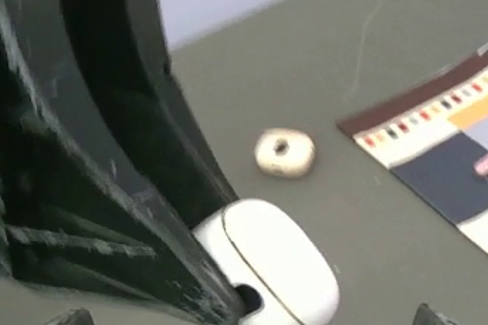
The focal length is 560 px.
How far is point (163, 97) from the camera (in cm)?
18.8
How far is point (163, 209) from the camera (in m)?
0.17
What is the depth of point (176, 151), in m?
0.19
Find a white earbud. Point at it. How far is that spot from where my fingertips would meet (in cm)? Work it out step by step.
Where the fingertips would meet: pixel (254, 321), depth ≈ 14.9 cm
White earbud: pixel (283, 276), depth ≈ 18.1 cm
Ahead = object depth − fingertip depth = 18.1 − 14.9 = 3.2 cm
Right of the fingertips ≈ 0.9 cm
Down from the fingertips ≈ -1.0 cm
Total distance = √(ahead² + right² + down²) = √(3.2² + 0.9² + (-1.0)²) = 3.5 cm
